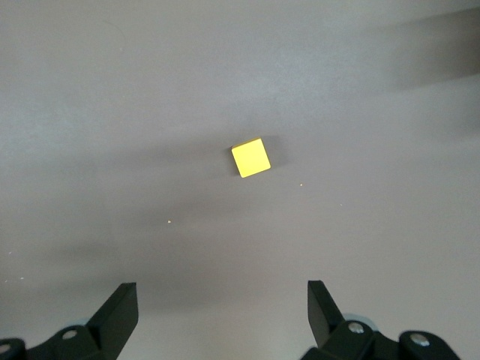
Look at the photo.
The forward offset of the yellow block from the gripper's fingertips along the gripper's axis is 29.7 centimetres.
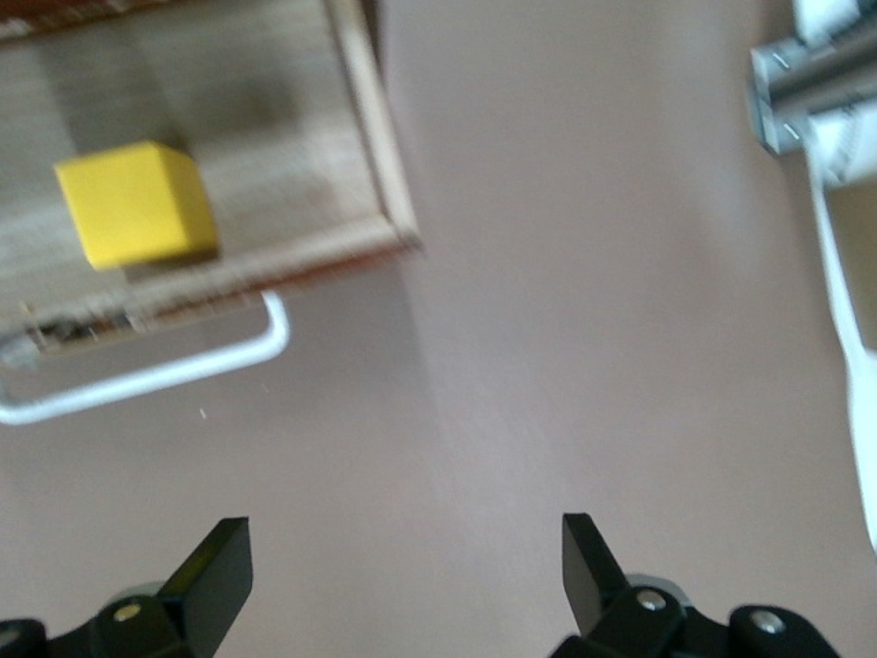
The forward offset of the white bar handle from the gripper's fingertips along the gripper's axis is 13.2 centimetres.
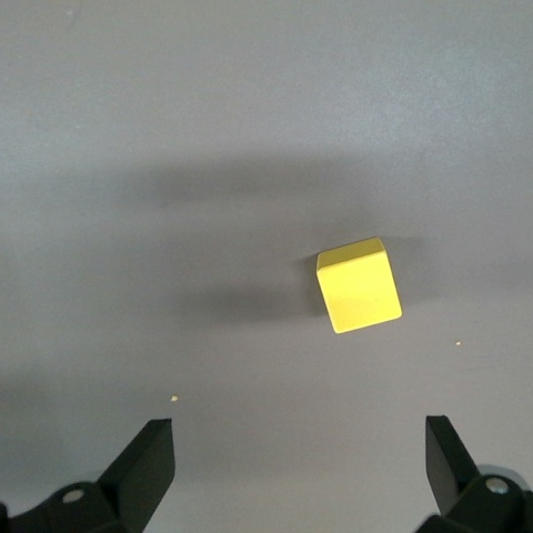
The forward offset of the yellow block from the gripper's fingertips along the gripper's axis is 13.0 centimetres.
